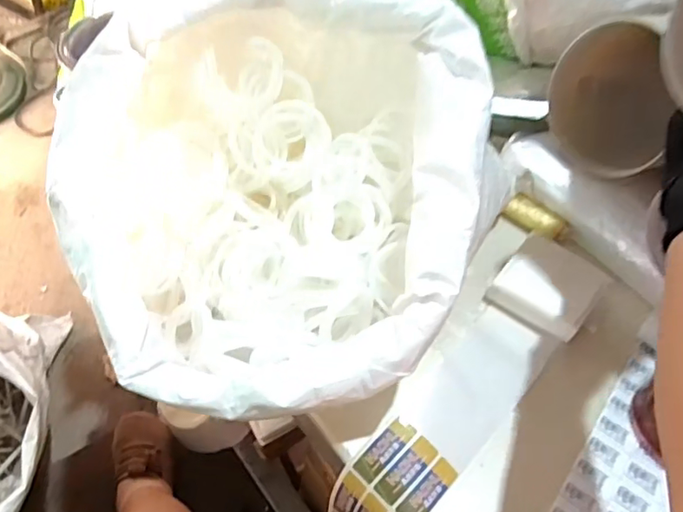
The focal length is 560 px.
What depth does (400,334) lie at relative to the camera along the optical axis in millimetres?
432

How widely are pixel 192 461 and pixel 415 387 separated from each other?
20.25 inches

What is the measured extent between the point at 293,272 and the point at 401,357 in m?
0.139

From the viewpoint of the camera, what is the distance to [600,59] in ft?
2.316

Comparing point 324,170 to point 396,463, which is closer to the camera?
point 396,463

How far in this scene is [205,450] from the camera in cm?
88.5

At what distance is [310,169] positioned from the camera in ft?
1.767

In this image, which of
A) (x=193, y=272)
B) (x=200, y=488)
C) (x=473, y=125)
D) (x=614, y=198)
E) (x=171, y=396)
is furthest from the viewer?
(x=200, y=488)

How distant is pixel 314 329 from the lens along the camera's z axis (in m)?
0.472

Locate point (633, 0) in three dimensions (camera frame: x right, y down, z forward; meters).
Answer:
(0.323, -0.284, 0.686)

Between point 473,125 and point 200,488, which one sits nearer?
point 473,125

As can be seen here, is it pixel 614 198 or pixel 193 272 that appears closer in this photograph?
pixel 193 272

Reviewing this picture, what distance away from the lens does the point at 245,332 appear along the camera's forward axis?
0.478 metres

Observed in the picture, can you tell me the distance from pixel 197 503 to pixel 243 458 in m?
0.102

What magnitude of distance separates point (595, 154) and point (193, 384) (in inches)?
22.65

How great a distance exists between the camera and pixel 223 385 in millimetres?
419

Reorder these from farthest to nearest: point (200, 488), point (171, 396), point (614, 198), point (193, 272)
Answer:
point (200, 488) > point (614, 198) > point (193, 272) > point (171, 396)

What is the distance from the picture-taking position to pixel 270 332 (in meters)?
0.479

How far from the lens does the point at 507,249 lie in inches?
26.08

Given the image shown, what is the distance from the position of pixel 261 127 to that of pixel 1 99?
1445 millimetres

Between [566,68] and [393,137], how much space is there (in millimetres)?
264

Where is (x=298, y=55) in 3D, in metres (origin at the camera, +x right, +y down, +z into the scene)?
(-0.045, -0.195, 0.560)

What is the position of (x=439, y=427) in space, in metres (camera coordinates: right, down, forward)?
(0.087, 0.155, 0.505)
